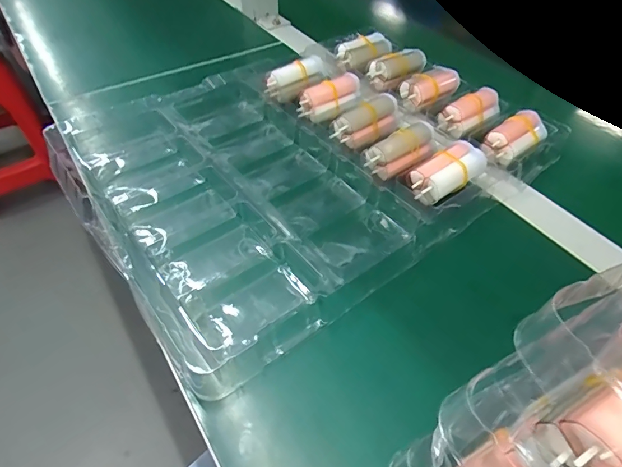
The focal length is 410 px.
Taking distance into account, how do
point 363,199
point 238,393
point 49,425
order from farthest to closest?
point 49,425, point 363,199, point 238,393

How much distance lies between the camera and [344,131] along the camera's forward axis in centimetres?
38.8

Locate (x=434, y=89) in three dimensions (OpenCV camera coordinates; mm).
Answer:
(127, -148, 428)

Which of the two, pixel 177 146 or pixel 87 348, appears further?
pixel 87 348

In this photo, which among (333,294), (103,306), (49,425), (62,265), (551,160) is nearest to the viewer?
(333,294)

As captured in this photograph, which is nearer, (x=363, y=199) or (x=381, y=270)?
(x=381, y=270)

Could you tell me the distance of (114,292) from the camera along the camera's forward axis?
121.5 cm

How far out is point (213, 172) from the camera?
34.8 centimetres

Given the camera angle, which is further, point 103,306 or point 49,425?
point 49,425

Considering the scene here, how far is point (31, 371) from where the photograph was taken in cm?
133.7

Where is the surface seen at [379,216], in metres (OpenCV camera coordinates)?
(0.057, -0.014, 0.346)

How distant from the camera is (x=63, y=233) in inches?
41.25

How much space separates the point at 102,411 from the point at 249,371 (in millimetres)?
1474

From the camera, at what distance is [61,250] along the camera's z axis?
1.086 m

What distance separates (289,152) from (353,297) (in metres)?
0.167

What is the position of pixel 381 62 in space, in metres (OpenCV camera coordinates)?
(0.077, -0.186, 0.451)

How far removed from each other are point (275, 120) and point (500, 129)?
0.702 feet

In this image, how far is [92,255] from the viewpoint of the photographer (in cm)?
112.4

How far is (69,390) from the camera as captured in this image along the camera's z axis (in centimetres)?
138.9

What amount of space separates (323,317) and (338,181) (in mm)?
141

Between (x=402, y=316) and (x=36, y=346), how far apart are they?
1412 millimetres

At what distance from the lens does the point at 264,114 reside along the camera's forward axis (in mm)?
421
